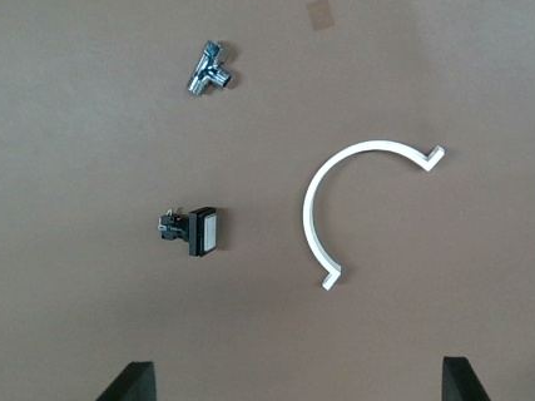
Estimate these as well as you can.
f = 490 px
On the wrist cam picture, the white curved clip is away from where the fingers aim, vertically, by 5.7cm up.
In the left-right direction, the white curved clip is displaced from the claw by 10.8cm to the right.
The forward distance from the fingertips along the tool axis to the white curved clip is 34.8cm.
